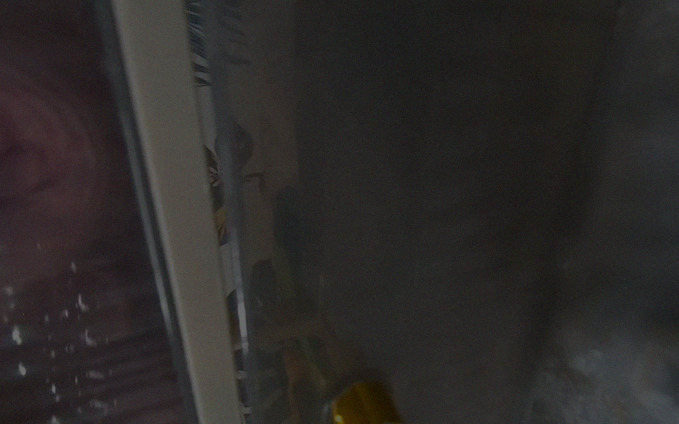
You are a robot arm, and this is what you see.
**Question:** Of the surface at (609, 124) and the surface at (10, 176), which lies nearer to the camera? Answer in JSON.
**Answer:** {"estimate": "surface at (10, 176)"}

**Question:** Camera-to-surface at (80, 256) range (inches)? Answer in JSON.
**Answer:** {"estimate_in": 2.8}

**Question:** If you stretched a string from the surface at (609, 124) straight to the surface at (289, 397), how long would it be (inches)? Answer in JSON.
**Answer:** {"estimate_in": 3.2}

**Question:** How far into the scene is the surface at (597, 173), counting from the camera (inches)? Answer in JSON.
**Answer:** {"estimate_in": 3.8}

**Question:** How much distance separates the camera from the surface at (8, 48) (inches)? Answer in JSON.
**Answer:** {"estimate_in": 2.4}

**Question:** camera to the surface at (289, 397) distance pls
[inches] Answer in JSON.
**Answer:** {"estimate_in": 3.6}

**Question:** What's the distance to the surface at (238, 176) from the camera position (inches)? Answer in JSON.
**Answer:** {"estimate_in": 2.8}

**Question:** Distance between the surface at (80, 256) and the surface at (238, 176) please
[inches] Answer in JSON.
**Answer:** {"estimate_in": 1.0}

